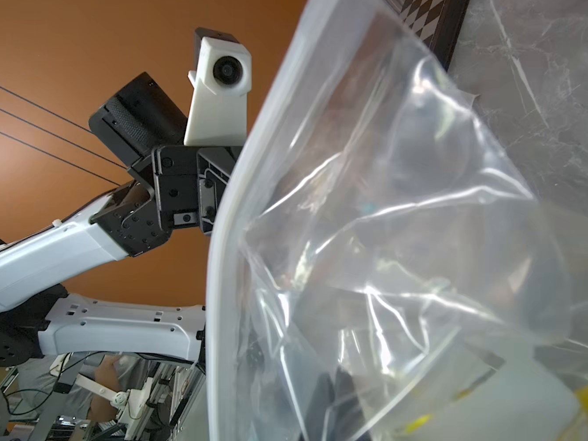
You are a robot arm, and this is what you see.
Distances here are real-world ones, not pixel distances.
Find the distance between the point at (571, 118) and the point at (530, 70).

Around 9.9 cm

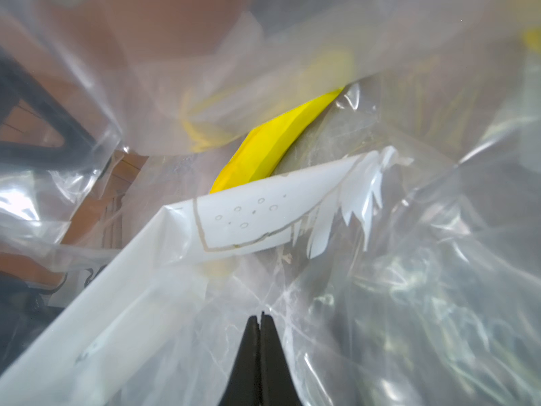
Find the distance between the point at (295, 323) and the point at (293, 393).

Around 7.2 cm

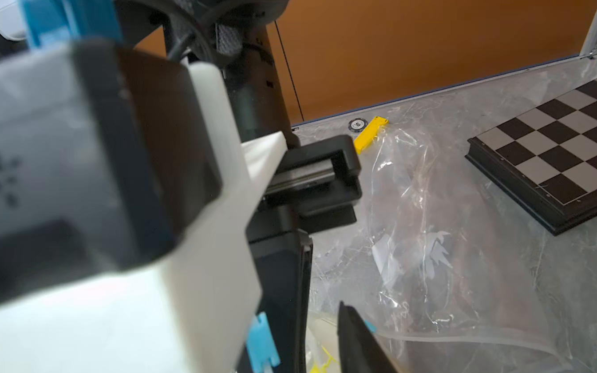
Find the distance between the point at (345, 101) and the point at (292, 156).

Around 61.6 cm

